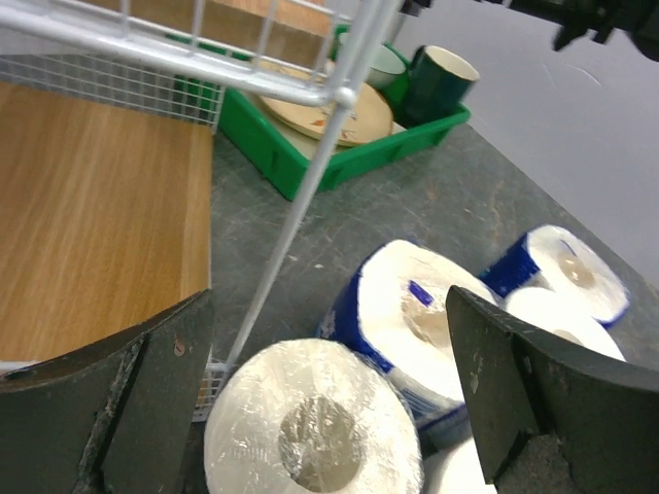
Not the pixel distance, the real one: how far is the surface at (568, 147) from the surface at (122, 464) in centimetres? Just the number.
77.2
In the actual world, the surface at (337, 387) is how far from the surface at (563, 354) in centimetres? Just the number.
12.9
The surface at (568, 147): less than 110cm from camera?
Yes.
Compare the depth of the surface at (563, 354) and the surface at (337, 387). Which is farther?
surface at (337, 387)
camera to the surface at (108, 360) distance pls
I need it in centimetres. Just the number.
8.3
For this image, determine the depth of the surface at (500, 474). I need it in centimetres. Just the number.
10.2
